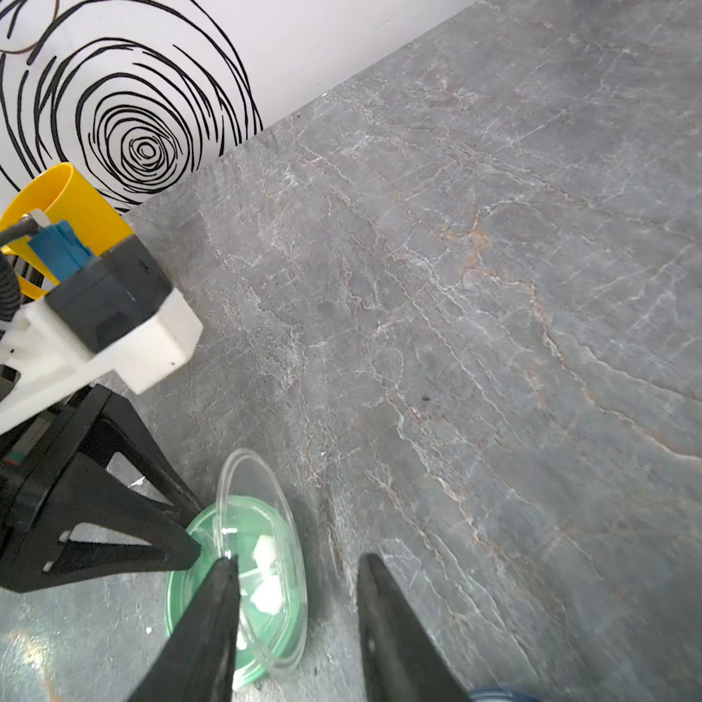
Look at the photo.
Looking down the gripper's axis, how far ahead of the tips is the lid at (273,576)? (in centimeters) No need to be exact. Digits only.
6
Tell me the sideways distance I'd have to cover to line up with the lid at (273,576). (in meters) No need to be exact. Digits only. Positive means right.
-0.01
